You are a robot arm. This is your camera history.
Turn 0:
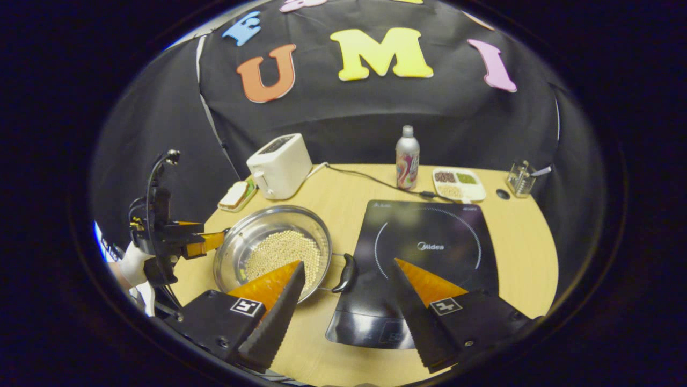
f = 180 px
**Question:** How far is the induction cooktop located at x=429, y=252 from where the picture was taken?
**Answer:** The depth is 26.7 centimeters.

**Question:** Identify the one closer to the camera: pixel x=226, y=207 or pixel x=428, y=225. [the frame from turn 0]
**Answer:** Pretty sure it's pixel x=428, y=225.

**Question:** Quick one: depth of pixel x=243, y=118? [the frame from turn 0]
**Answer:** Maybe 66.6 centimeters.

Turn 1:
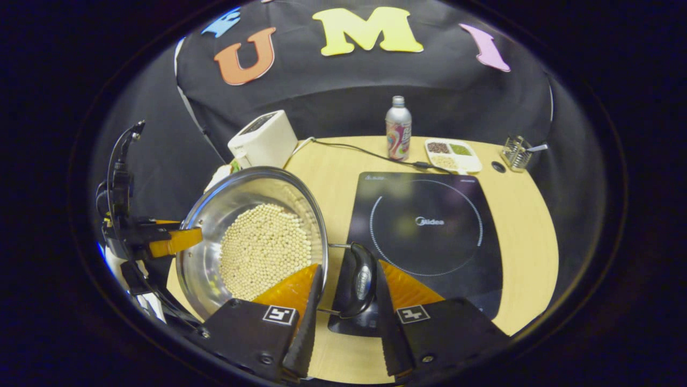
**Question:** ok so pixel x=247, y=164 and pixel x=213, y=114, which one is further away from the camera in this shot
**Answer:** Looks like pixel x=213, y=114.

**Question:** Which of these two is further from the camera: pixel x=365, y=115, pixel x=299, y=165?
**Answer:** That would be pixel x=365, y=115.

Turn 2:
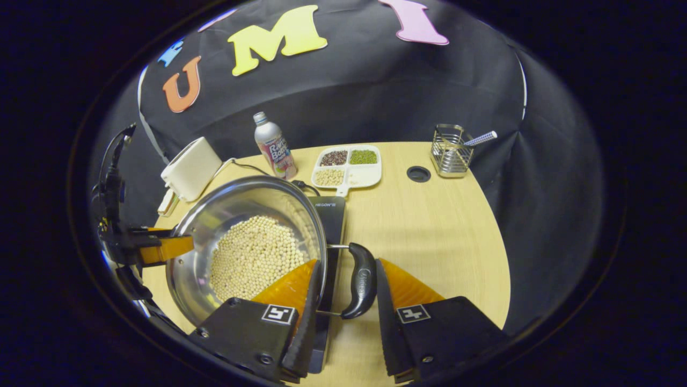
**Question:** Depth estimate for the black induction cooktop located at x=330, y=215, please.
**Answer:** Approximately 26.4 centimeters.

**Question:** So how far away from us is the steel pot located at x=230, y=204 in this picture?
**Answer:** That's 23.8 centimeters.

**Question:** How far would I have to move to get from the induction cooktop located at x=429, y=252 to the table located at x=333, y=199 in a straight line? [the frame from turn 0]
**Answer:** I'd say 32.5 centimeters.

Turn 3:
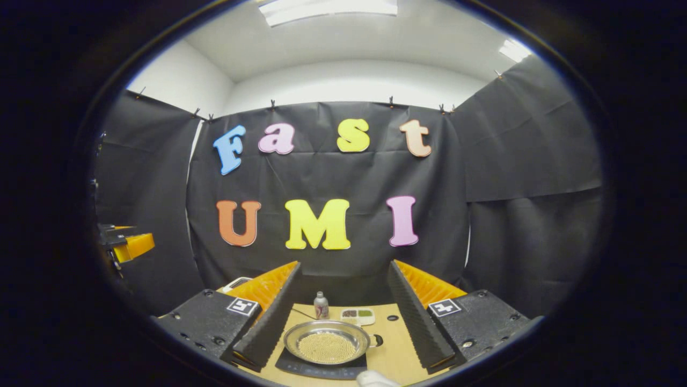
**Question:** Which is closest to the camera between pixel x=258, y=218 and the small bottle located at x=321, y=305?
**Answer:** The small bottle located at x=321, y=305 is closer to the camera.

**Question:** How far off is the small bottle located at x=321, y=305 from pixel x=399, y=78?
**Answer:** About 215.6 centimeters.

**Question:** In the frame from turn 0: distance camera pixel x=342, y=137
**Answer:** Close to 69.0 centimeters.

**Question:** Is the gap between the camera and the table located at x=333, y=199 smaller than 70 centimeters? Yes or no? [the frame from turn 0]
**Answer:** yes

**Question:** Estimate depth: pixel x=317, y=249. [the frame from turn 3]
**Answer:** 90.0 centimeters or so.

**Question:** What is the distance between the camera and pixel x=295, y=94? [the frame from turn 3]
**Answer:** About 126.9 centimeters.

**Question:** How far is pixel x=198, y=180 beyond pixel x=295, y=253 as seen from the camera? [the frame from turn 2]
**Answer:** By about 22.8 centimeters.

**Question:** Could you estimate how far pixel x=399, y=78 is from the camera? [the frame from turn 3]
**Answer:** Looks like 131.3 centimeters.

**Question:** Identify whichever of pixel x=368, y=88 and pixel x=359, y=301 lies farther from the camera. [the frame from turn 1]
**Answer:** My answer is pixel x=368, y=88.

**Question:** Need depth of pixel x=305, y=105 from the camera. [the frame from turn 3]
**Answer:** 109.6 centimeters, roughly.

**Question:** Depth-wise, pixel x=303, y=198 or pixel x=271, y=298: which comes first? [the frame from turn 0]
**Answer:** Pixel x=271, y=298 is nearer the lens.

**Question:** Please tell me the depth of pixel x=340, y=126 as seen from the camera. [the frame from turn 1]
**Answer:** The depth is 65.7 centimeters.

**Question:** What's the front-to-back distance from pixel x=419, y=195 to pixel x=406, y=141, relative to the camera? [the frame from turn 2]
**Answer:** Pixel x=406, y=141 is 24.7 centimeters farther back.

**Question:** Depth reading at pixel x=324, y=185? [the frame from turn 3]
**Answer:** Roughly 97.0 centimeters.

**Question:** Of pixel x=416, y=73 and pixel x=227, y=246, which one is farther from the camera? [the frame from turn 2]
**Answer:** Pixel x=416, y=73 is further.

